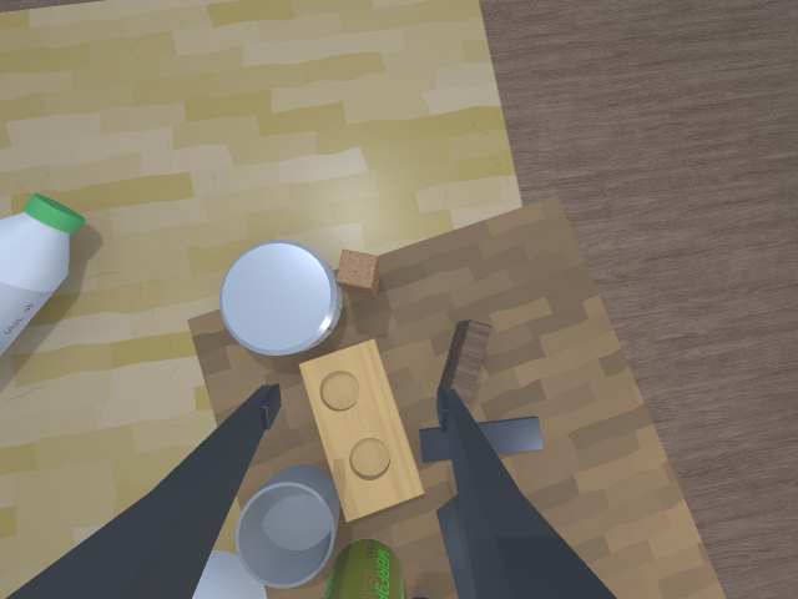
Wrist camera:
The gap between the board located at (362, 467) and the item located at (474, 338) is 3.2 cm.
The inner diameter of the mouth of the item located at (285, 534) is 6.1 cm.
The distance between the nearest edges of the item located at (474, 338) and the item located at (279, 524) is 10.2 cm.
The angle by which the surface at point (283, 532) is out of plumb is 90°.
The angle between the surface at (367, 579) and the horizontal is 90°.
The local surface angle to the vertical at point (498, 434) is 90°.
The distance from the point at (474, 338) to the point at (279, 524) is 20.2 cm.
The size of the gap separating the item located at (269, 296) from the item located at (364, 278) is 0.5 cm.
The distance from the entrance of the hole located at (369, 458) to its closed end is 0.8 cm.
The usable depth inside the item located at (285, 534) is 3.1 cm.
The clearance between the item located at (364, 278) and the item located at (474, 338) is 7.0 cm.
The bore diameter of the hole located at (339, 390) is 3.0 cm.
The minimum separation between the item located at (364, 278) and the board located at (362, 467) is 3.1 cm.
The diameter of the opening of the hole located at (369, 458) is 3.0 cm.
